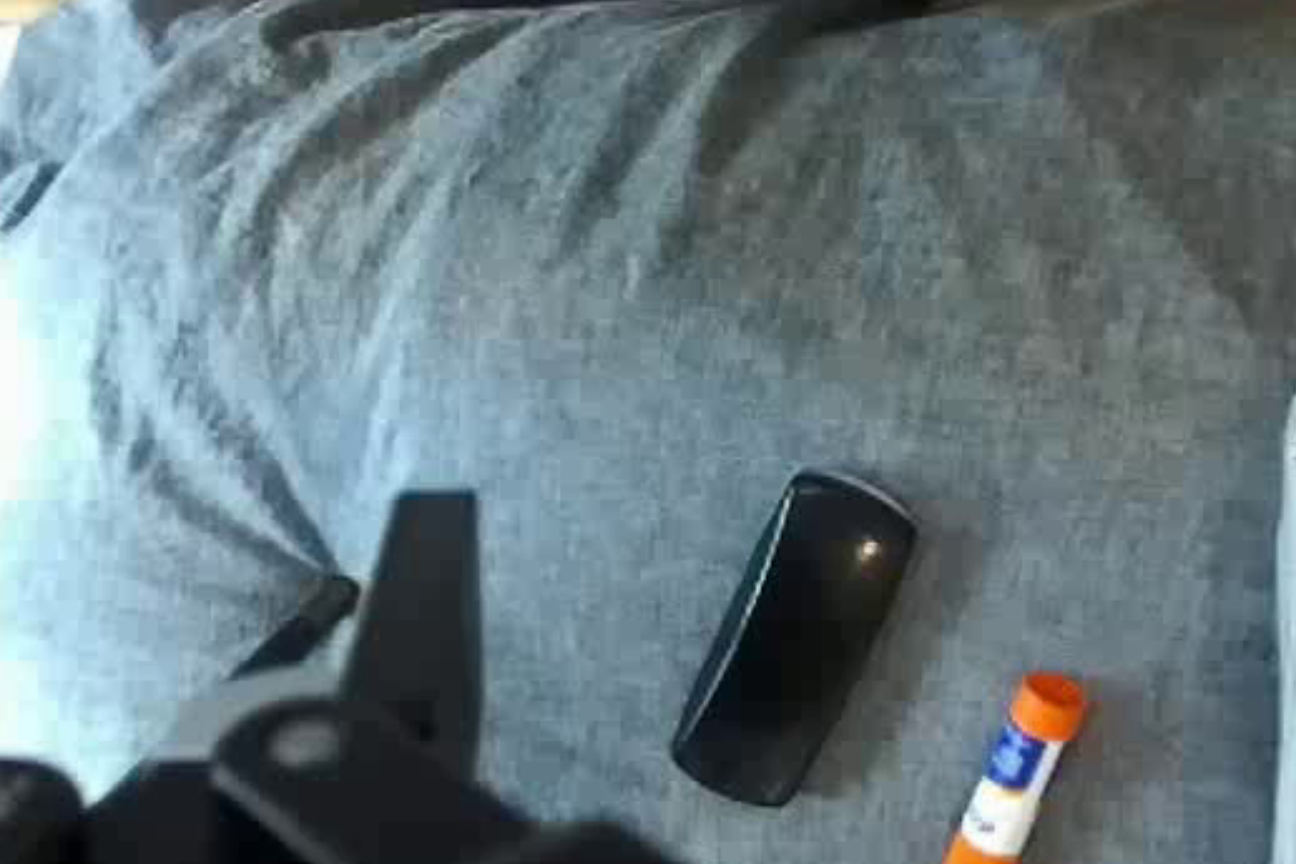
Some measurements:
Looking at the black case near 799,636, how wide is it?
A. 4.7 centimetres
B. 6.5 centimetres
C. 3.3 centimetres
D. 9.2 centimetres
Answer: B
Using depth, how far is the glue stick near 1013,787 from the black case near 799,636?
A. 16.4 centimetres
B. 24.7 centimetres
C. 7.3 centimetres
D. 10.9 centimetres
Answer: D
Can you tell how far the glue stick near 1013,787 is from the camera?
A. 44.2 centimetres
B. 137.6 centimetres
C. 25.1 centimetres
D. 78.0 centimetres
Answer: D
